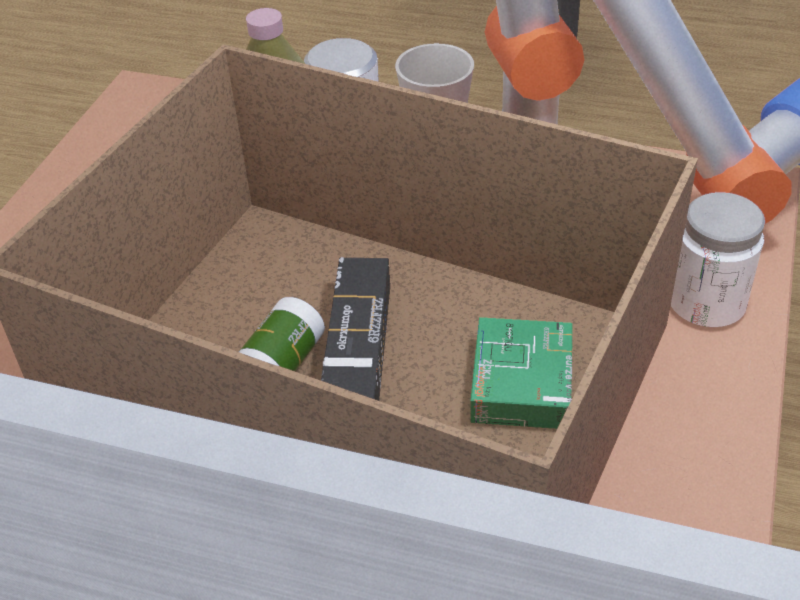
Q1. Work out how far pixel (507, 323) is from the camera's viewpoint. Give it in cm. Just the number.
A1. 87.0

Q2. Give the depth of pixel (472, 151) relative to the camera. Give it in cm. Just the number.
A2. 86.7

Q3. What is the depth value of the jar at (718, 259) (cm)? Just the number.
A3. 84.3

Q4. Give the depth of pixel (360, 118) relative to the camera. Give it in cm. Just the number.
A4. 89.7

